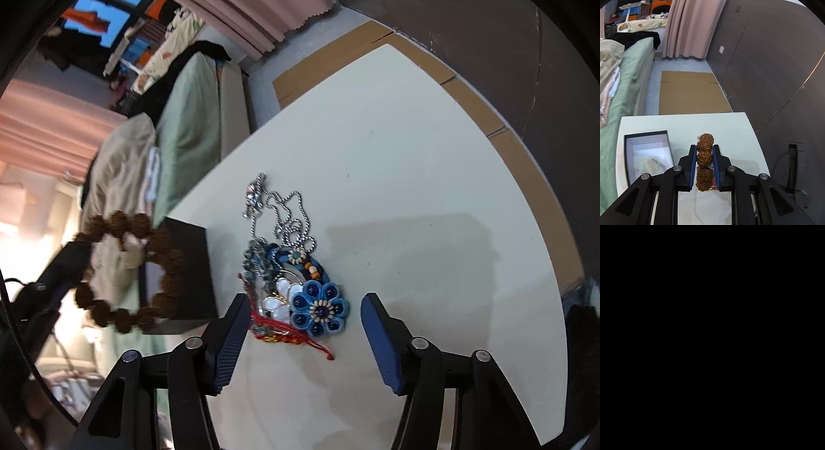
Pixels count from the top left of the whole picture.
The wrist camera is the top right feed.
The white table seen at column 685, row 124 or the dark wall seen at column 781, row 69: which one is nearer the camera?
(a) the white table
(b) the dark wall

(a)

Along the viewing direction, how far away is the spot at column 732, row 78?
(a) 102.9cm
(b) 21.7cm
(c) 224.1cm
(d) 47.2cm

(a)

Of the two, the spot at column 730, row 75 and the spot at column 785, row 127, which one is farther back?
(a) the spot at column 785, row 127
(b) the spot at column 730, row 75

(b)

What's nearer the camera in this picture, the spot at column 734, row 37 or the spot at column 730, row 195?
(a) the spot at column 734, row 37
(b) the spot at column 730, row 195

(b)

